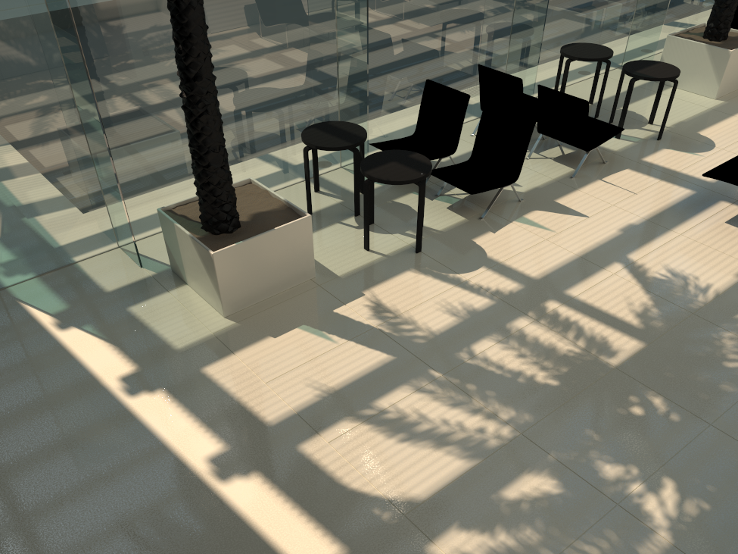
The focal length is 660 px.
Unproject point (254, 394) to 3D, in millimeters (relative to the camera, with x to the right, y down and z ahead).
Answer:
(-884, 898, 5016)

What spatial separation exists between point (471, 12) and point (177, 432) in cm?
641

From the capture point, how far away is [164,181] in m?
6.89

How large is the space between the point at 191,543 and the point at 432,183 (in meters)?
5.26

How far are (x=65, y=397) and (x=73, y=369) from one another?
0.33m

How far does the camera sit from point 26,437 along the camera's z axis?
15.2 ft

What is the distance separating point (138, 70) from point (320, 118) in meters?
2.17

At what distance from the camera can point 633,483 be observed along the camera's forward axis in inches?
169

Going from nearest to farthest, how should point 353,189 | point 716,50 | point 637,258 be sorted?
point 637,258 < point 353,189 < point 716,50

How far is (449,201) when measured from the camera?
763 centimetres

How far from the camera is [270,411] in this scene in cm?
485

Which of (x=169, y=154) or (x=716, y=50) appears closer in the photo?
(x=169, y=154)

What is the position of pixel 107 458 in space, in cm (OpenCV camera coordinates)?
(-184, 126, 447)

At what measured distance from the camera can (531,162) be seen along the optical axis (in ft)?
27.7

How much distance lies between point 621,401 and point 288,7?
4.92 m

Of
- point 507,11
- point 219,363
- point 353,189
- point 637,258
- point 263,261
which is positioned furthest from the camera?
point 507,11

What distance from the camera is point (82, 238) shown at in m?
6.54

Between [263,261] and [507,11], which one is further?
[507,11]

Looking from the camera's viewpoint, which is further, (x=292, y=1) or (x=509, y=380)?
(x=292, y=1)

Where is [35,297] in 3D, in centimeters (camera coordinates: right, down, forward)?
(-307, 19, 610)

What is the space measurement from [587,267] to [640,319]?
0.86 m

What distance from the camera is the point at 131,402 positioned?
4939mm

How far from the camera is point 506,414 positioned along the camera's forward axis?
4832 mm
